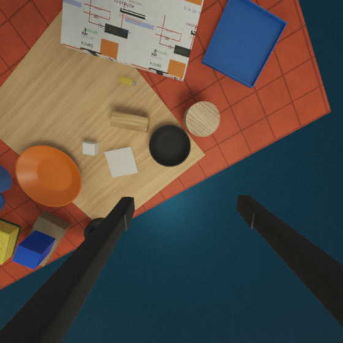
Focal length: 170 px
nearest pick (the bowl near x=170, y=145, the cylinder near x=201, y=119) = cylinder
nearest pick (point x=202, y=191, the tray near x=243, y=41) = tray near x=243, y=41
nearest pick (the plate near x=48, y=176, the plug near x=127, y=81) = plug
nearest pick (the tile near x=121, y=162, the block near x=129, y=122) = block
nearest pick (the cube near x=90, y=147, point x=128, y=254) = cube near x=90, y=147
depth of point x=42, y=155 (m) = 0.390
